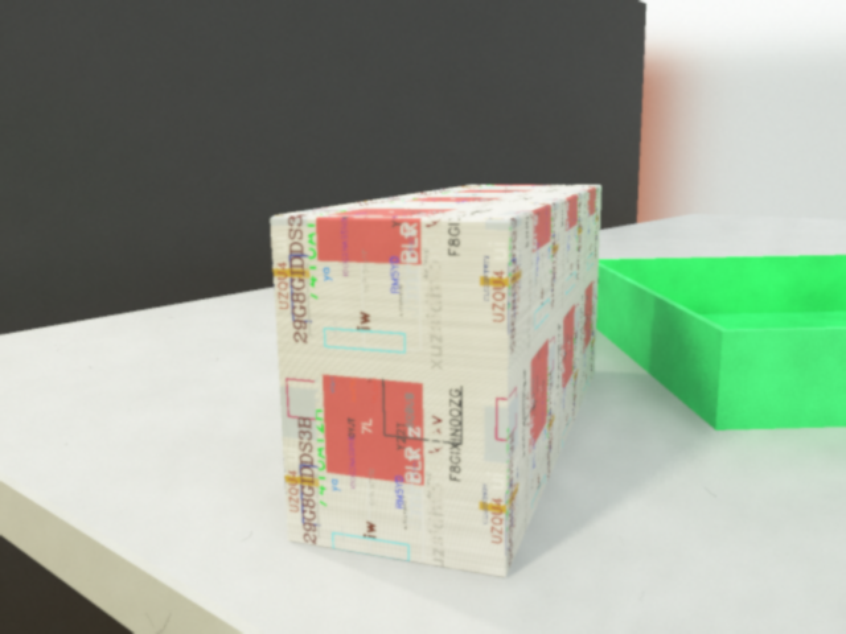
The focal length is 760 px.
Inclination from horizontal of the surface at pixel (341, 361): 90 deg
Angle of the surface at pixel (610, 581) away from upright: 90 deg
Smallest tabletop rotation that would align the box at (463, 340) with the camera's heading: 19 deg
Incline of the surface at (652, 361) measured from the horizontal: 90 deg
